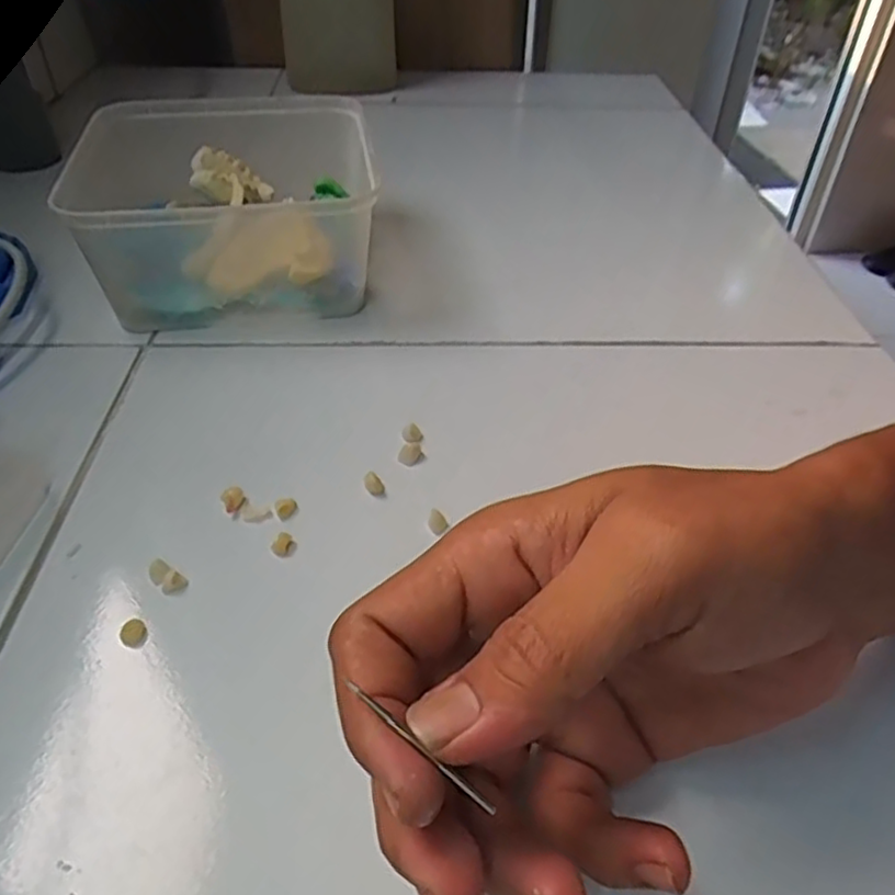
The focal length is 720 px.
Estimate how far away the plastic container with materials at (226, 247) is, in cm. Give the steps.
Edges: (47, 198), (377, 196)
Physical span ~ 19.5 cm
Span in pixels = sqrt((377 - 47)**2 + (198 - 196)**2) = 330 px
Depth = focal length * physical span / span in pixels = 720 * 19.5 / 330 = 42.5 cm
